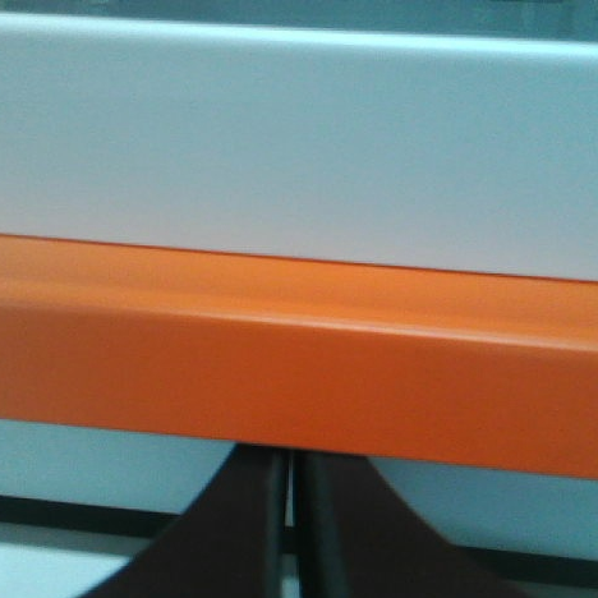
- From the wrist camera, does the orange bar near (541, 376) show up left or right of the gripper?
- Confirmed: right.
